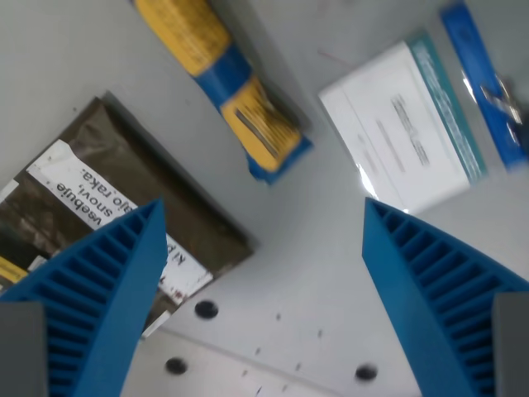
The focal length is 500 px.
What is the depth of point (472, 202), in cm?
34.3
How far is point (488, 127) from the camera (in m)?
0.321
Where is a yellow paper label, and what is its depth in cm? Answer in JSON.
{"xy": [269, 136], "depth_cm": 29.2}
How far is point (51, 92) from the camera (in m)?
0.313
